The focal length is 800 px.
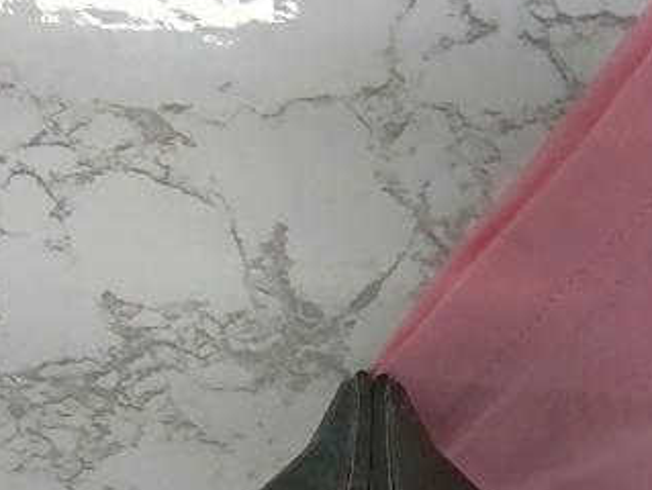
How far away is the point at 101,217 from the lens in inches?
5.57

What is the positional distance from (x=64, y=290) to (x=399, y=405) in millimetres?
65

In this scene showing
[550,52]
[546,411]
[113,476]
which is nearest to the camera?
[550,52]

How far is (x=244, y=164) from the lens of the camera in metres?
0.135

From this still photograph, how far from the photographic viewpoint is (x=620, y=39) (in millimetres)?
121

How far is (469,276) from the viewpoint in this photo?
0.454 feet

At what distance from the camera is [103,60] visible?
130mm

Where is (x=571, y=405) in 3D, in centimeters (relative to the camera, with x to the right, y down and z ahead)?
(4.6, 3.0, 14.5)

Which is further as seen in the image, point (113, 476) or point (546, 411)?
point (113, 476)

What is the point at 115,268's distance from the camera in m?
0.145

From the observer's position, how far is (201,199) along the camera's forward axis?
0.454 ft

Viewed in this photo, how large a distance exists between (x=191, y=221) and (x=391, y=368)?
45 mm

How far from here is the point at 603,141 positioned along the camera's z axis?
0.126 metres

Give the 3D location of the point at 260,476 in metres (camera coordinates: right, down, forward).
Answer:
(-0.013, 0.048, 0.163)

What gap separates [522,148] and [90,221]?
2.93 inches

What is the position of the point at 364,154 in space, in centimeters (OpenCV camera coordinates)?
(0.7, -1.5, 13.2)

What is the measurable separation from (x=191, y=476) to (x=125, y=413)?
0.019 metres

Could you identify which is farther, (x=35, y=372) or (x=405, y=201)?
(x=35, y=372)

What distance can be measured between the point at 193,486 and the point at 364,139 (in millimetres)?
82

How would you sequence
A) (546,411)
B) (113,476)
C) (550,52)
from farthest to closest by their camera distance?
1. (113,476)
2. (546,411)
3. (550,52)

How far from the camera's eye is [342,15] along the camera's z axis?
124mm

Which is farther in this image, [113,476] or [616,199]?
[113,476]
